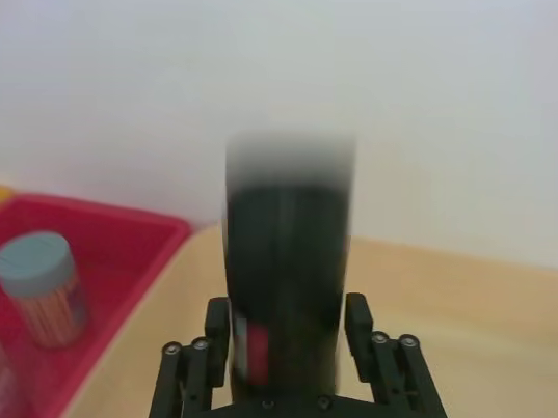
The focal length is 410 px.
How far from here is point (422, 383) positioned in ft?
0.431

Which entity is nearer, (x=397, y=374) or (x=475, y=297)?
(x=397, y=374)

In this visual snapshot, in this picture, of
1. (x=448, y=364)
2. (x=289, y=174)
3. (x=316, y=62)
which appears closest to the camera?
(x=289, y=174)

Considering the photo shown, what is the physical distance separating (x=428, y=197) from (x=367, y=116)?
3.41 inches

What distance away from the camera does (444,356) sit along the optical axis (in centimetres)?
33.8

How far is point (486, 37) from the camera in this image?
0.876 ft

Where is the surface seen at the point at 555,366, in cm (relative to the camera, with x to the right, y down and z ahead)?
(22.8, 13.1, 33.6)

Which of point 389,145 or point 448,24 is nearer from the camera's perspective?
point 448,24

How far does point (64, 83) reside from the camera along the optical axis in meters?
0.357

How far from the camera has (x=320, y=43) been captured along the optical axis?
0.955 ft

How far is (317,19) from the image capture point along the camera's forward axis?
0.930ft

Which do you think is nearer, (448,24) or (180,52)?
(448,24)

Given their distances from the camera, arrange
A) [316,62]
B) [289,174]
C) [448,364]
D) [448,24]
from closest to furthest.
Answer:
[289,174]
[448,24]
[316,62]
[448,364]

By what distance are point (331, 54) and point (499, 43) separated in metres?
0.108

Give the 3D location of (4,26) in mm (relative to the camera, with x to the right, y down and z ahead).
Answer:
(-230, -153, 337)

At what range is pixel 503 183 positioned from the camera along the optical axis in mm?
318

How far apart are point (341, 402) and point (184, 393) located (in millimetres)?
54

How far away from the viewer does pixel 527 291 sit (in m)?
0.335

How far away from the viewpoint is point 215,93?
1.083ft

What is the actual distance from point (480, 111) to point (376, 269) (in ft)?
0.473

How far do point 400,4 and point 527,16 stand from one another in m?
0.077

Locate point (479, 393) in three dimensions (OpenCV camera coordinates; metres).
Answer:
(0.155, 0.143, 0.314)
